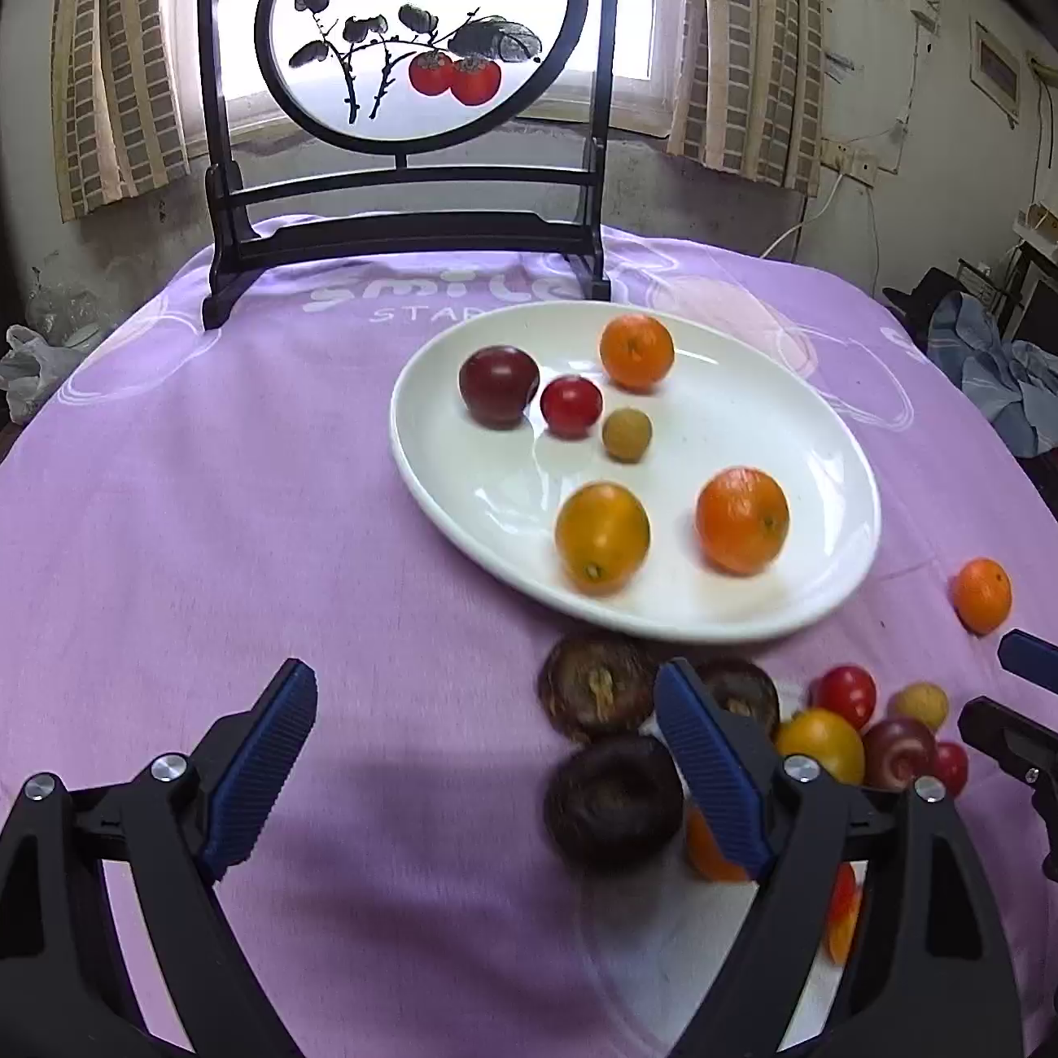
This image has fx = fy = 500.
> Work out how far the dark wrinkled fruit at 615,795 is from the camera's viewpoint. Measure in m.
0.130m
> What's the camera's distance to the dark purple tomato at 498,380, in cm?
23.6cm
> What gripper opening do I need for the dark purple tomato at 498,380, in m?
0.038m
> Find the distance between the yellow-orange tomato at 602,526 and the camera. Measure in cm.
16.9cm
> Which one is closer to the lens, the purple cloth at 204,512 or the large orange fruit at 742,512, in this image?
the large orange fruit
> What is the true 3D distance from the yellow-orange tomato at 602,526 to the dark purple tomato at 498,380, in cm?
10.5cm
